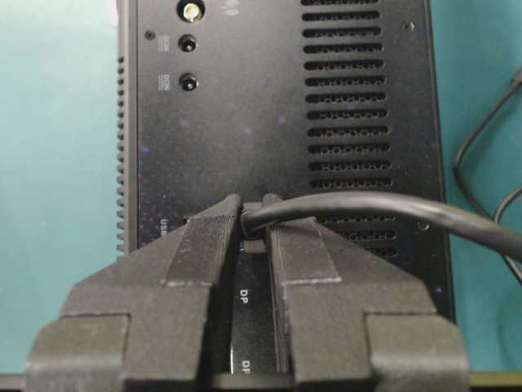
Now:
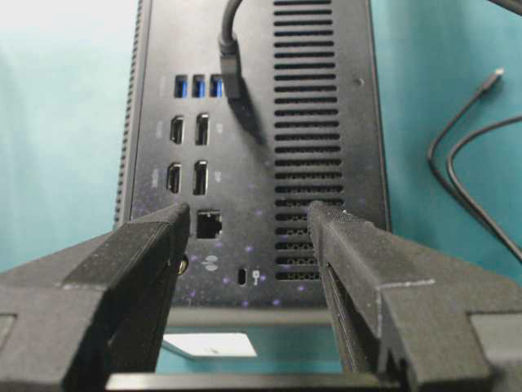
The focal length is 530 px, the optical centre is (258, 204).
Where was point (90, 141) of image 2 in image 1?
[59, 150]
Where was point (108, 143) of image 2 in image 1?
[82, 152]
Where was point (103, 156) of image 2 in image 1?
[78, 169]
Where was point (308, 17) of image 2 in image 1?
[356, 122]
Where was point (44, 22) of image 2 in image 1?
out of view
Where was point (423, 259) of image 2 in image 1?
on the gripper
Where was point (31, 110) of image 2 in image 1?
out of view
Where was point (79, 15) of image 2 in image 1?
out of view
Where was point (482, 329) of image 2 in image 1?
on the gripper
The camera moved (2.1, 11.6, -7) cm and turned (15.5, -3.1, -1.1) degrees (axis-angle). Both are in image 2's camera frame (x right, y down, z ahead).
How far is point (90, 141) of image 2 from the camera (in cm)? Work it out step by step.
Match in image 1: (59, 150)
Lens distortion: small
With the camera's turn undone = (59, 150) rotated by (-15.5, 3.1, 1.1) degrees = (89, 291)
Parallax in y = 291 - 141 = 150 px
Pixels from centre = 291 - 204 = 87 px
Depth = (focal length * move down - pixels from centre * move ahead) / parallax = (530 * 11.6 - 87 * (-7)) / 150 = (6148 - (-609)) / 150 = 6757 / 150 = 45.0 cm
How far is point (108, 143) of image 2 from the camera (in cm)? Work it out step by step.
Match in image 1: (82, 152)
Lens distortion: small
With the camera's turn undone = (82, 152) rotated by (-15.5, 3.1, 1.1) degrees = (112, 293)
Parallax in y = 293 - 143 = 150 px
Pixels from centre = 293 - 204 = 89 px
Depth = (focal length * move down - pixels from centre * move ahead) / parallax = (530 * 11.6 - 89 * (-7)) / 150 = (6148 - (-623)) / 150 = 6771 / 150 = 45.1 cm
